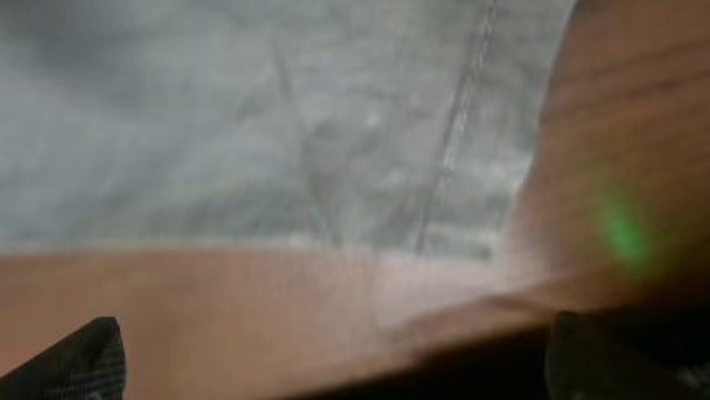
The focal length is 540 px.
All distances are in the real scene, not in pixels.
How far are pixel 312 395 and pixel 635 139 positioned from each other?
0.145 m

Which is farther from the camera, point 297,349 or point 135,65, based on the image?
point 297,349

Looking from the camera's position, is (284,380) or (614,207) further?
(284,380)

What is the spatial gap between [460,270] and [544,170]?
42 mm

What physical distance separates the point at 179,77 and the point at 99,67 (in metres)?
0.015

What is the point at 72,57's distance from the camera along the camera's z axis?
0.098 meters

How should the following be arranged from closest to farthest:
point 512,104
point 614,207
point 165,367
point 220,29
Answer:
point 220,29
point 512,104
point 614,207
point 165,367

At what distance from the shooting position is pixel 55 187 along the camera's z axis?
0.121m

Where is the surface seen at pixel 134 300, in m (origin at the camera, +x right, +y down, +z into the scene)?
(-0.064, 0.029, 0.155)

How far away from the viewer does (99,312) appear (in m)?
0.157

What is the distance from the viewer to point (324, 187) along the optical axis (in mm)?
130

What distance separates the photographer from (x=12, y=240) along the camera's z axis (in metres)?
0.132

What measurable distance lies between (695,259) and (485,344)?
0.071m

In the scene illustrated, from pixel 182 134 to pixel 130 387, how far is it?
11.9 cm

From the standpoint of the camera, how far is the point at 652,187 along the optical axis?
0.145 m

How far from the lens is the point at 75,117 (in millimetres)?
108

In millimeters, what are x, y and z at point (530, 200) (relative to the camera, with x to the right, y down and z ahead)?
(46, 0, 143)

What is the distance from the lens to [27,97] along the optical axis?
10.3 centimetres

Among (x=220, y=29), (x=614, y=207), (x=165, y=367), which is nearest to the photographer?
(x=220, y=29)

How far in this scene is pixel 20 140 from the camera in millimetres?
110

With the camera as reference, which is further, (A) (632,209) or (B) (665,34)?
(A) (632,209)

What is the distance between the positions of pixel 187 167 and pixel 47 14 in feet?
0.140

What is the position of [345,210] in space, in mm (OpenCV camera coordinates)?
(-2, 3, 136)
